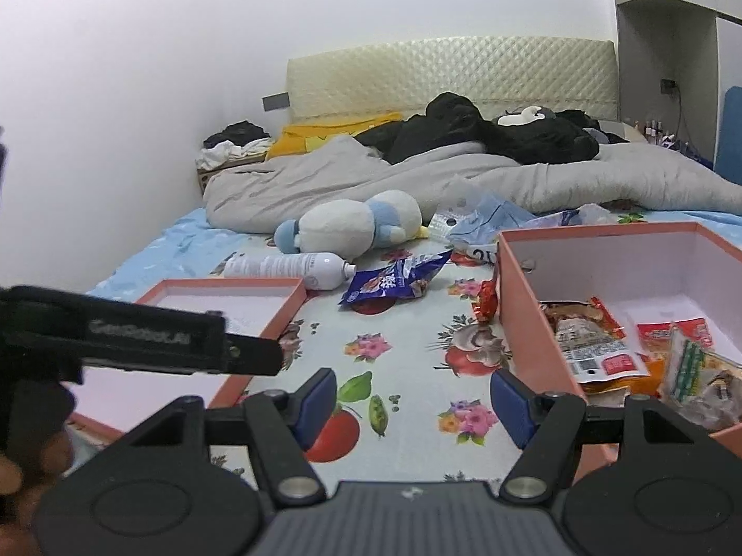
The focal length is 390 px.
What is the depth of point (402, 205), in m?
0.690
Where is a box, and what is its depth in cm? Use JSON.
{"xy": [649, 273], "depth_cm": 48.0}
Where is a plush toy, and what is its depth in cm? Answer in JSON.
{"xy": [344, 228], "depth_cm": 61.5}
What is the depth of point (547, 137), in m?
0.942
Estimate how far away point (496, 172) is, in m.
0.822
